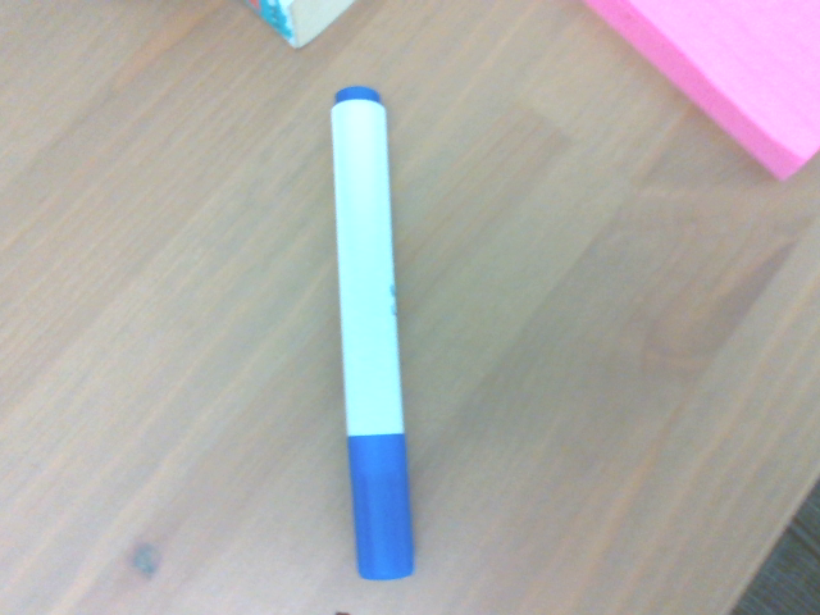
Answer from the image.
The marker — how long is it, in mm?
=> Roughly 132 mm.
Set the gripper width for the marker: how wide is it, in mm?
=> Looks like 15 mm.
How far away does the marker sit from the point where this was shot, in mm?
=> Estimated at 208 mm.
